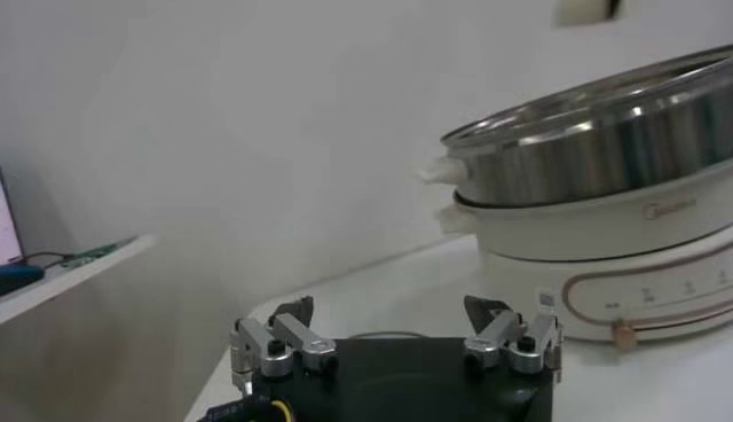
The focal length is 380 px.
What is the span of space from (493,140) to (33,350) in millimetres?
1010

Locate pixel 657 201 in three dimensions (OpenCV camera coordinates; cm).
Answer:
(22.4, -1.0, 28.9)

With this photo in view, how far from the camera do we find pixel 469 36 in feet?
2.217

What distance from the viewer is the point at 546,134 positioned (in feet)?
1.003

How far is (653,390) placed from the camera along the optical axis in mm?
290

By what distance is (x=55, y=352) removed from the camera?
0.798m

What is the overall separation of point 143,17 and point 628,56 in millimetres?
879

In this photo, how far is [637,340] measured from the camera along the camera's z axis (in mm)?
322

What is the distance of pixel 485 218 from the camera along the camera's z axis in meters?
0.386

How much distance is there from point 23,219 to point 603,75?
114.8 cm

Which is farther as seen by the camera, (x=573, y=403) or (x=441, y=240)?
(x=441, y=240)

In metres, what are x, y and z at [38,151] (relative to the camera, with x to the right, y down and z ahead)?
(-0.632, -0.119, 0.708)

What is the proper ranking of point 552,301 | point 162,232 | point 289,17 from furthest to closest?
point 162,232
point 289,17
point 552,301

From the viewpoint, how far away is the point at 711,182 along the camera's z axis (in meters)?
0.285

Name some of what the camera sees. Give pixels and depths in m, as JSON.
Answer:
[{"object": "steamer", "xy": [596, 149], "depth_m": 0.291}]

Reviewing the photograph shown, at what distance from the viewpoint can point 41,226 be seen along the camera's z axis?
0.739 meters

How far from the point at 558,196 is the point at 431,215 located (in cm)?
43.1

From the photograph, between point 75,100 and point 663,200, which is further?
point 75,100
